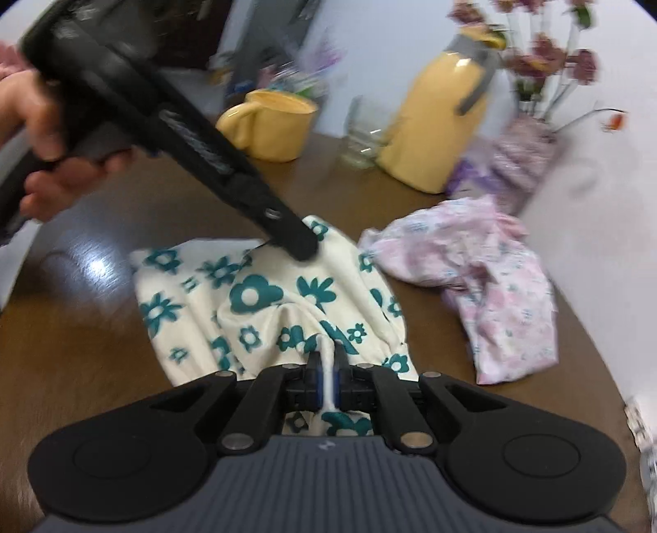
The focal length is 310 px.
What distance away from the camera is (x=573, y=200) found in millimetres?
474

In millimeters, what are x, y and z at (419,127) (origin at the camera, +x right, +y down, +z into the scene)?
(144, -241, 436)

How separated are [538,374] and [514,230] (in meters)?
0.204

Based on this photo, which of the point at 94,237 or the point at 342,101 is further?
the point at 342,101

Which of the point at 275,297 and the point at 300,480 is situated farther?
the point at 275,297

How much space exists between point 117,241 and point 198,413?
208mm

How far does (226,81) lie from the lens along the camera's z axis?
2169mm

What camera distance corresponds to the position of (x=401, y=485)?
44 mm

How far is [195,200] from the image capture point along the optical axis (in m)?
0.274

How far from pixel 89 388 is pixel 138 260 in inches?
3.95

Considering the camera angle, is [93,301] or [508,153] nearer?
[93,301]

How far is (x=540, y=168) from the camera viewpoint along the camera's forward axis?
0.485m

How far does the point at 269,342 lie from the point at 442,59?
0.508 metres

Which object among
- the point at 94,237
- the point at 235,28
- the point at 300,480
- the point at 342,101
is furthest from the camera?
the point at 235,28

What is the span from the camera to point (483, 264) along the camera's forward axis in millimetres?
260

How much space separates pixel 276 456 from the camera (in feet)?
0.172

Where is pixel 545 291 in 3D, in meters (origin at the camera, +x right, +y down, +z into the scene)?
(0.231, 0.014, 0.270)

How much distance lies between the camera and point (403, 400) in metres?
0.073

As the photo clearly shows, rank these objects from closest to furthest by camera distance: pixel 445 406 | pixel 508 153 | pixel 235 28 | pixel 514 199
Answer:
1. pixel 445 406
2. pixel 508 153
3. pixel 514 199
4. pixel 235 28

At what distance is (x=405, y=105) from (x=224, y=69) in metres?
2.607

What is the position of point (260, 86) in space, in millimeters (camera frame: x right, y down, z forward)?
(-548, -1522, 2052)

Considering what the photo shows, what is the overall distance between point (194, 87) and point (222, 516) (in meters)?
3.179

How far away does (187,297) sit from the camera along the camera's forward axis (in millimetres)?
179
